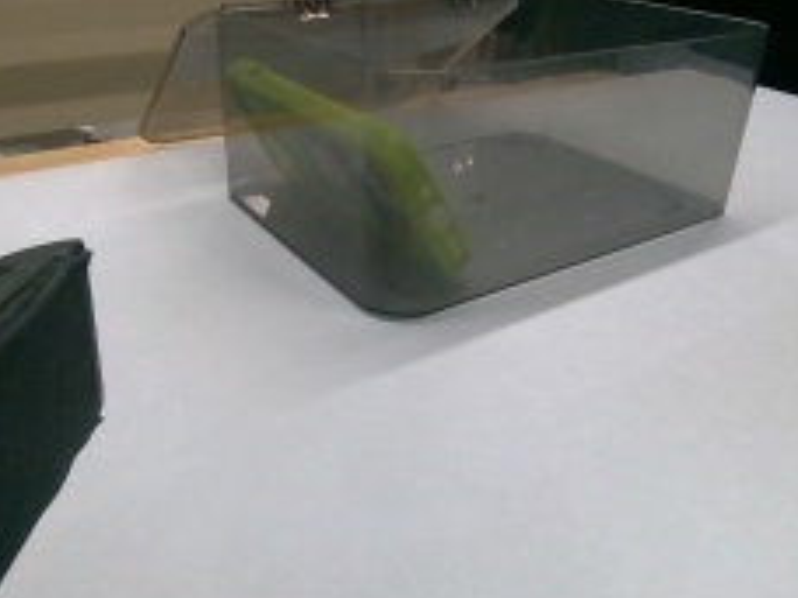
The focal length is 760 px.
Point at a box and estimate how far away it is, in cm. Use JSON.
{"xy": [484, 131], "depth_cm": 27.8}
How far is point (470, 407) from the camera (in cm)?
25.1
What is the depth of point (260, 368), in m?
0.267
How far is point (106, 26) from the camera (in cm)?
143.9
